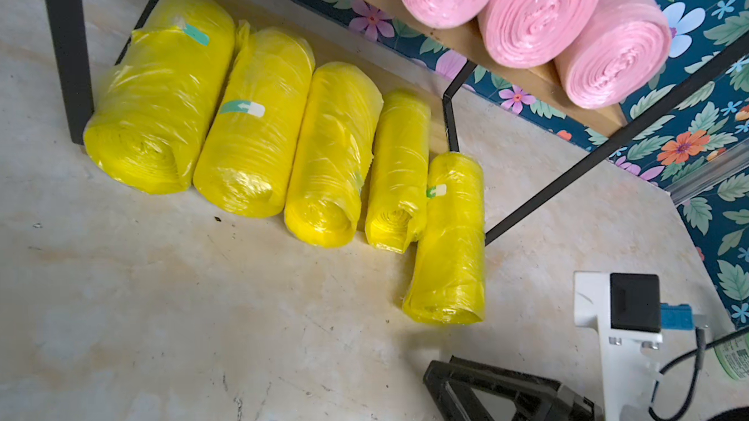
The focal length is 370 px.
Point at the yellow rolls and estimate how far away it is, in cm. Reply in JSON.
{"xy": [256, 121], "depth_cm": 23.6}
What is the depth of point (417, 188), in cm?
28.8
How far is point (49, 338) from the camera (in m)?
0.183
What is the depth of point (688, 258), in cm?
67.5
